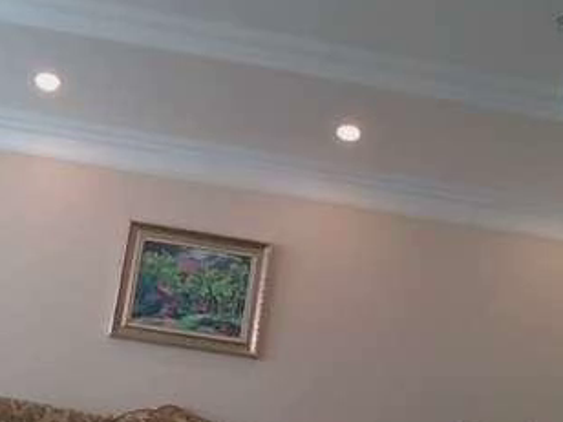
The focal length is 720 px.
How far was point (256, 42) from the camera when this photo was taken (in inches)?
123.16

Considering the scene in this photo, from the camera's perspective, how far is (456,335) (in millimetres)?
3888

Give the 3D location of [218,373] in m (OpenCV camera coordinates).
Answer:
(-0.325, 0.841, 3.625)

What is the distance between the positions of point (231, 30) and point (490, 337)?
2.150 metres

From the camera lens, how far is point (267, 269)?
12.551 ft

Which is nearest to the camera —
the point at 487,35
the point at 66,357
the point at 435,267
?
the point at 487,35

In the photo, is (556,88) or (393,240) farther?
(393,240)

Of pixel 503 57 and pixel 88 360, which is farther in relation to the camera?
pixel 88 360

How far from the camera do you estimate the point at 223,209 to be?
3916mm

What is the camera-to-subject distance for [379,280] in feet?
12.860

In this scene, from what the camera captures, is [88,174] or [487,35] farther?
[88,174]

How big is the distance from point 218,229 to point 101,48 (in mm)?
1166

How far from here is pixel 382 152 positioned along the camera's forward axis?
3.838 m

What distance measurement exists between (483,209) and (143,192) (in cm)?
192.2

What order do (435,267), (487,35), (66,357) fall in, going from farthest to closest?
1. (435,267)
2. (66,357)
3. (487,35)

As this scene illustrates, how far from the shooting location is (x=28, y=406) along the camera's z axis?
319.5 cm

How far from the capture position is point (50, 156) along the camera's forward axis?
3.853 metres

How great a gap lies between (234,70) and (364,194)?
3.965ft

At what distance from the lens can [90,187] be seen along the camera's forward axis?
383.3 cm

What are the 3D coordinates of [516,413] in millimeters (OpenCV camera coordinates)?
(1261, 1092, 3795)

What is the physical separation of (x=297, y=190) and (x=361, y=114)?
2.314ft

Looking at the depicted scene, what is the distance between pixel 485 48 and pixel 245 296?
168.8cm

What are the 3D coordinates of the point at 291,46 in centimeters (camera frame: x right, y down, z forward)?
(4.1, -69.9, 314.5)
